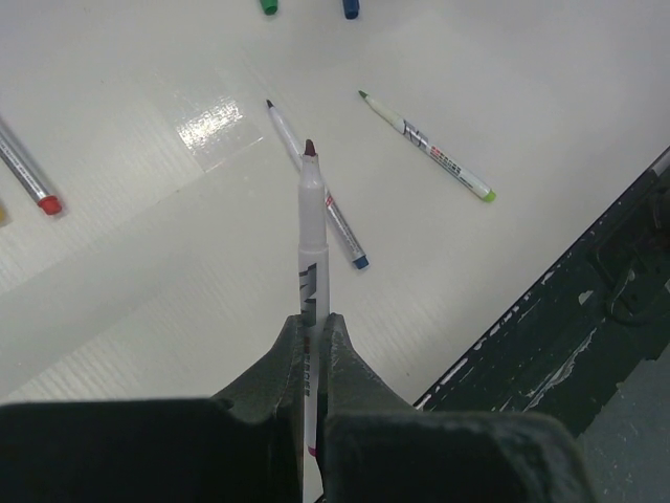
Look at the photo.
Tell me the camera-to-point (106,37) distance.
262 millimeters
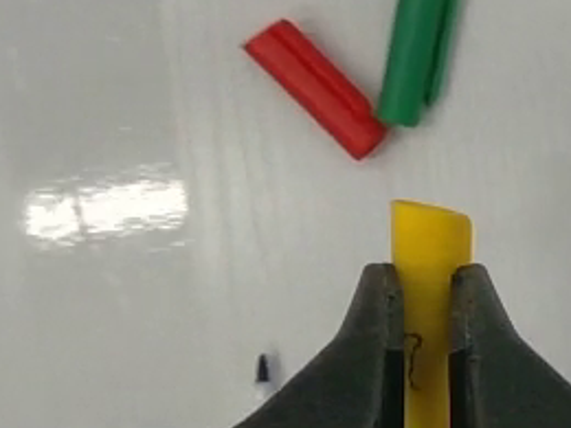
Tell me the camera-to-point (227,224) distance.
232 millimeters
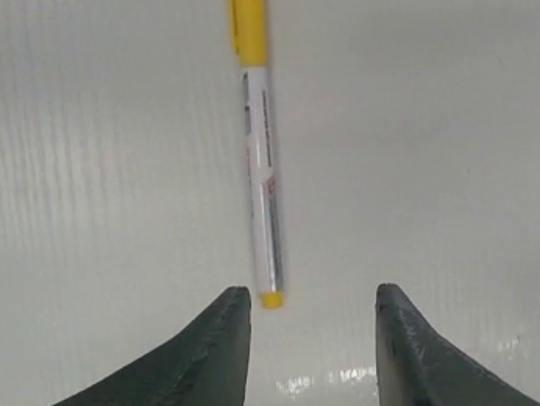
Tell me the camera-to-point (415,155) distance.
260 millimeters
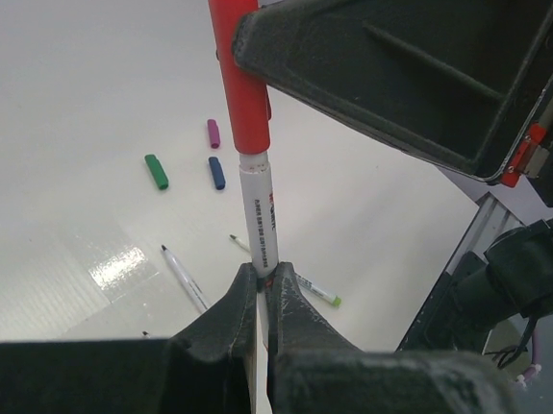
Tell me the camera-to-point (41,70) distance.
427 millimeters
